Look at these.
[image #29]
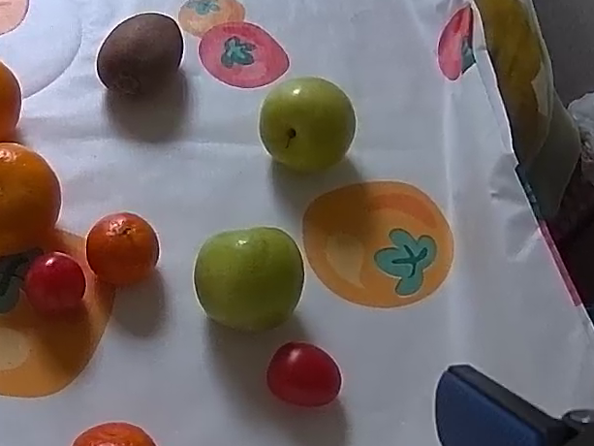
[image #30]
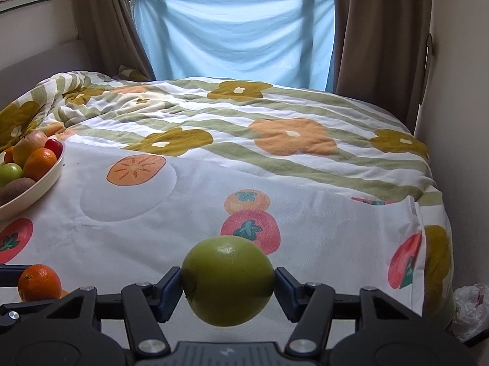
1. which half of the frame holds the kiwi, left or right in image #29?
left
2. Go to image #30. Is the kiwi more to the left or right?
left
